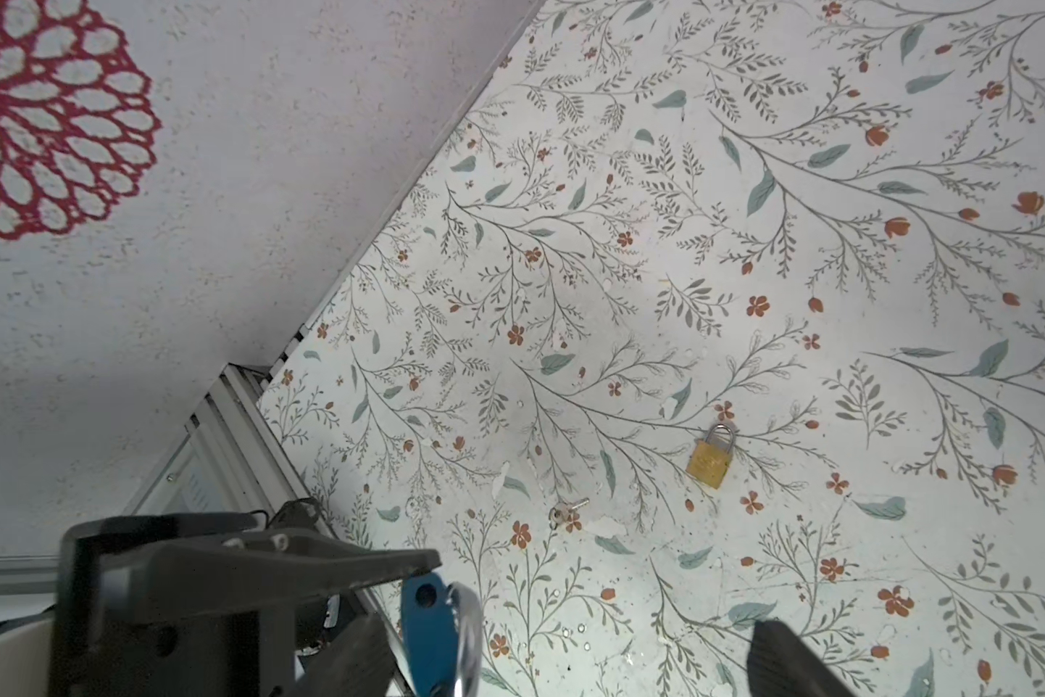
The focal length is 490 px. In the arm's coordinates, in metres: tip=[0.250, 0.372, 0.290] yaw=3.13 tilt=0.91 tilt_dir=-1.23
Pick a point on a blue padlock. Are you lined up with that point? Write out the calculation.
Blue padlock: pixel (441, 611)
Going straight down, the gripper lands at: (728, 592)
Offset right in the picture ≈ -0.057 m
Offset up in the picture ≈ 0.002 m
Picture right, in the arm's axes = (cos(yaw), sin(yaw)) = (cos(3.13), sin(3.13)) = (-1.000, 0.012)
Picture up, in the arm's axes = (-sin(yaw), cos(yaw)) = (-0.012, -1.000)
Move = offset right * picture right + offset up * picture up = -0.057 * (-1.000, 0.012) + 0.002 * (-0.012, -1.000) = (0.057, -0.003) m
New position = tip + move = (0.250, 0.372) + (0.057, -0.003) = (0.307, 0.369) m
Distance to move = sqrt(0.057^2 + (-0.003)^2) = 0.057 m
Lined up (within 0.02 m)? 0.057 >= 0.02, so no
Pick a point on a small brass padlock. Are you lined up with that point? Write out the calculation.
Small brass padlock: pixel (712, 453)
Going straight down, the gripper lands at: (728, 592)
Offset right in the picture ≈ 0.001 m
Offset up in the picture ≈ 0.085 m
Picture right, in the arm's axes = (cos(yaw), sin(yaw)) = (cos(3.13), sin(3.13)) = (-1.000, 0.012)
Picture up, in the arm's axes = (-sin(yaw), cos(yaw)) = (-0.012, -1.000)
Move = offset right * picture right + offset up * picture up = 0.001 * (-1.000, 0.012) + 0.085 * (-0.012, -1.000) = (-0.002, -0.085) m
New position = tip + move = (0.250, 0.372) + (-0.002, -0.085) = (0.248, 0.287) m
Distance to move = sqrt((-0.002)^2 + (-0.085)^2) = 0.085 m
Lined up (within 0.02 m)? 0.085 >= 0.02, so no
